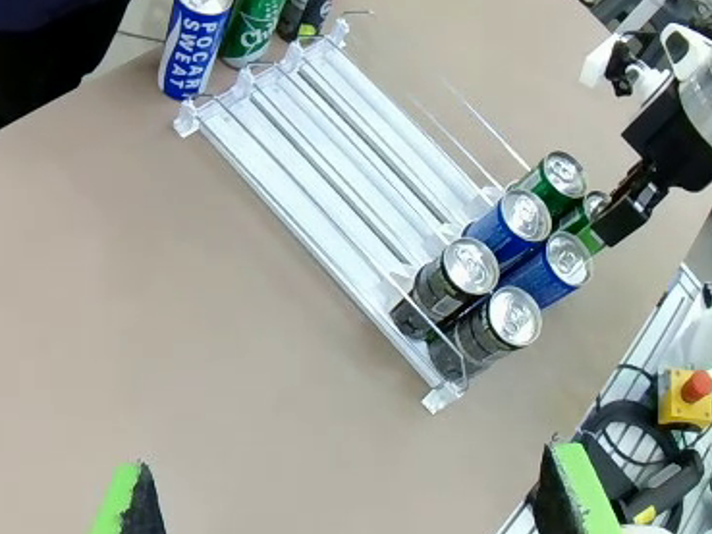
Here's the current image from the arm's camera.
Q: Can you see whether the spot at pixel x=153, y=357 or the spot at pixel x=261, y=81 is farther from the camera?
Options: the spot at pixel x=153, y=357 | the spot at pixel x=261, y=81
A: the spot at pixel x=261, y=81
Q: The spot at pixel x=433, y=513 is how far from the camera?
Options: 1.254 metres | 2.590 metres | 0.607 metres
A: 0.607 metres
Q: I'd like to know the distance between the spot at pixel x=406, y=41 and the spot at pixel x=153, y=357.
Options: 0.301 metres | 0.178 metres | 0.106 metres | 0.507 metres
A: 0.507 metres
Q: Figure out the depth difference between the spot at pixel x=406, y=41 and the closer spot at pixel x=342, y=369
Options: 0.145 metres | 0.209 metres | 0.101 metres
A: 0.209 metres
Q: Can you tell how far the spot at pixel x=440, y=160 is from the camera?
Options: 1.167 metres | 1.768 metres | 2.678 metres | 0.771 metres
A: 0.771 metres
